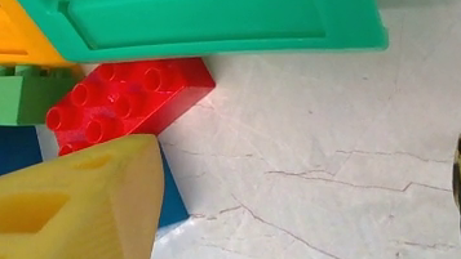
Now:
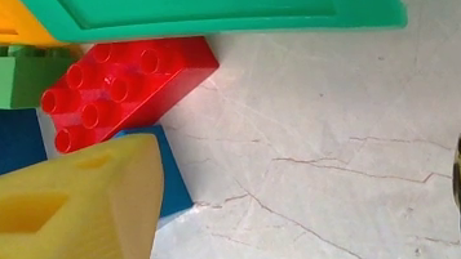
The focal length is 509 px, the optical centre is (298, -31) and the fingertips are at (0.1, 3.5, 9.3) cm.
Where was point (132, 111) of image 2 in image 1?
[134, 126]
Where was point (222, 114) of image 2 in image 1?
[218, 130]
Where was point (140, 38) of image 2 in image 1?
[143, 58]
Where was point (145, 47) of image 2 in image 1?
[148, 66]
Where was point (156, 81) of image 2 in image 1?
[158, 99]
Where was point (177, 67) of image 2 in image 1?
[178, 86]
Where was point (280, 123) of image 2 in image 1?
[273, 138]
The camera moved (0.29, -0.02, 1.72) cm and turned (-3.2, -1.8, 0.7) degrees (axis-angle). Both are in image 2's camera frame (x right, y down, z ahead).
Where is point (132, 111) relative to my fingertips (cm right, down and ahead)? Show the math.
Same point in image 1: (134, 126)
Lens distortion: small
Without the rotation = (134, 126) rotated by (3.2, 1.8, -0.7) degrees = (156, 96)
Disparity in x = 156 − 132 = 24 px
Pixels from centre = 156 − 298 = -142 px
Depth = (focal length × move right − pixels from centre × move ahead) ÷ disparity = (509 × 0.29 − (-142) × 1.72) ÷ 24 = (147.61 − (-244.24)) ÷ 24 = 391.85 ÷ 24 = 16.3 cm
Right of the camera = (x − centre x) × depth ÷ focal length = (132 − 298) × 16.3 ÷ 509 = -5.3 cm
Down from the camera = (y − centre y) × depth ÷ focal length = (111 − (-31)) × 16.3 ÷ 509 = 4.5 cm
Offset = (right, down, depth) − fingertips = (-5.3, 4.5, 16.3) − (0.1, 3.5, 9.3) = (-5.4, 1.0, 7.0) cm
Would the fingertips close on that exact spot? no
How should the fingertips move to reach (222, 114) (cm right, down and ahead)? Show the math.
Same point in image 1: (218, 130)
Lens distortion: small
Without the rotation = (218, 130) rotated by (3.2, 1.8, -0.7) degrees = (237, 99)
Disparity in x = 237 − 222 = 15 px
Pixels from centre = 237 − 298 = -61 px
Depth = (focal length × move right − pixels from centre × move ahead) ÷ disparity = (509 × 0.29 − (-61) × 1.72) ÷ 15 = (147.61 − (-104.92)) ÷ 15 = 252.53 ÷ 15 = 16.8 cm
Right of the camera = (x − centre x) × depth ÷ focal length = (222 − 298) × 16.8 ÷ 509 = -2.5 cm
Down from the camera = (y − centre y) × depth ÷ focal length = (114 − (-31)) × 16.8 ÷ 509 = 4.8 cm
Offset = (right, down, depth) − fingertips = (-2.5, 4.8, 16.8) − (0.1, 3.5, 9.3) = (-2.6, 1.3, 7.5) cm
Would the fingertips close on that exact spot? no
